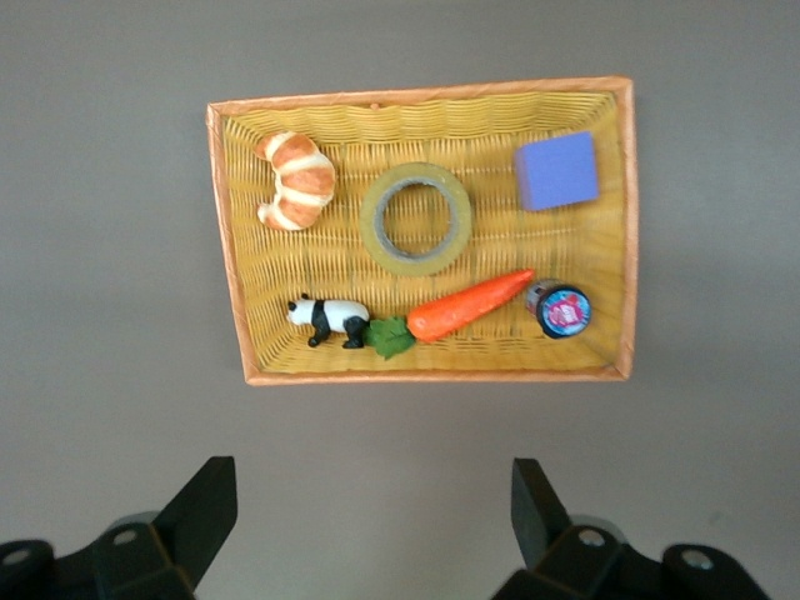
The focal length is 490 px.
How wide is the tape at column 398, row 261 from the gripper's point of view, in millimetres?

108 mm

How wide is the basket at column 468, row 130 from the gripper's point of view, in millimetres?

279 mm

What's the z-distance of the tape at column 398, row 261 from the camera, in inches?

19.0 in

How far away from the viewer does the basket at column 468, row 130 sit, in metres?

0.488 m

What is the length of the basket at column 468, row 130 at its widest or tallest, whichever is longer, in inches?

15.6 in

